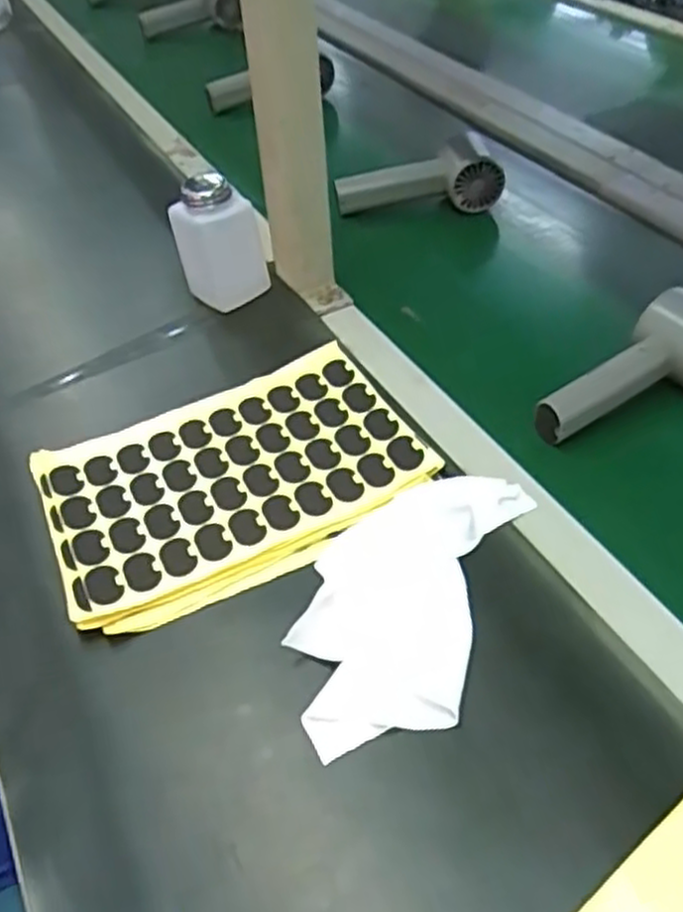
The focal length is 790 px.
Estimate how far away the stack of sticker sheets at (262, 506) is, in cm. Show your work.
Edges: (63, 593), (437, 454)
Real span ~ 25.6 cm
Span in the image = sqrt((437 - 63)**2 + (593 - 454)**2) = 399 px
Distance from the camera = focal length * real span / span in the image = 790 * 25.6 / 399 = 50.7 cm
